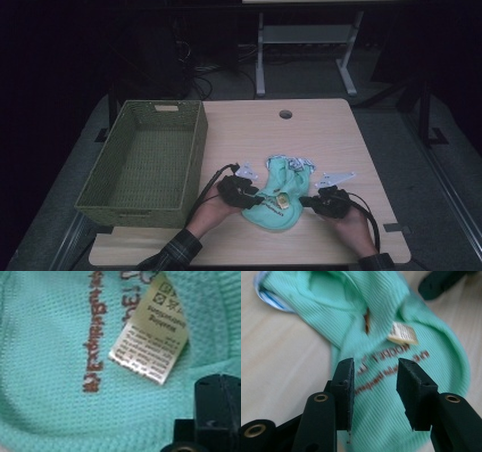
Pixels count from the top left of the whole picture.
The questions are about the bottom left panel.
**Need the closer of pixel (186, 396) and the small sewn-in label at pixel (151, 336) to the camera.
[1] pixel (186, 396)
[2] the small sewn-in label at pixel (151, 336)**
[1]

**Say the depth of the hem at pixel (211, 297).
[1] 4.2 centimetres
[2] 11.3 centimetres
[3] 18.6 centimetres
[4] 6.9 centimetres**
[2]

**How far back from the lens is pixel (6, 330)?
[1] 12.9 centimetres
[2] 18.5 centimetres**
[2]

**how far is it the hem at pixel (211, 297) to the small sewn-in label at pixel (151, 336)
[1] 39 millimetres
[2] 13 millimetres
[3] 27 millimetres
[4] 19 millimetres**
[1]

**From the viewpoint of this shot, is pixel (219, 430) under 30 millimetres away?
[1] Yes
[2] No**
[2]

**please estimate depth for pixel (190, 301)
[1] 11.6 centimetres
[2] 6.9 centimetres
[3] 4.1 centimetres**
[1]

